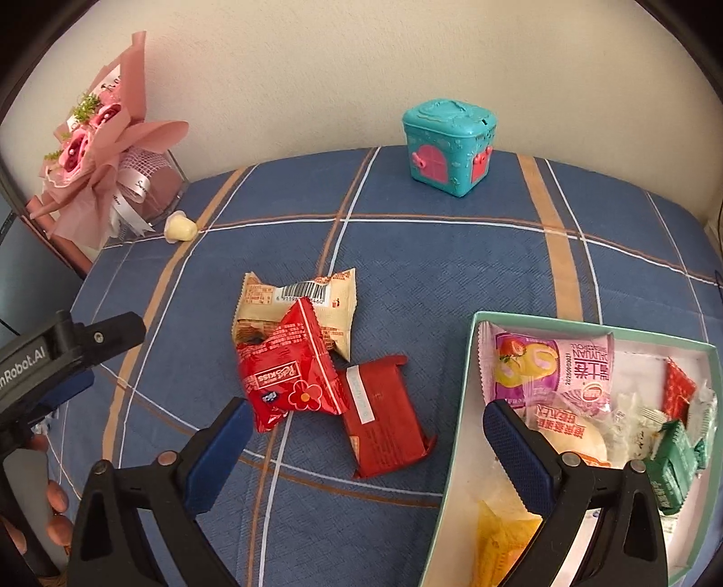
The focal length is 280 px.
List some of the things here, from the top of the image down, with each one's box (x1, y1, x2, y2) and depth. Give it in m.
1. teal toy box: [403, 99, 497, 197], 0.203 m
2. beige snack package: [232, 268, 357, 361], 0.186 m
3. dark red snack package: [236, 298, 348, 432], 0.155 m
4. purple snack package: [479, 323, 613, 416], 0.137 m
5. dark red snack package: [338, 355, 436, 478], 0.147 m

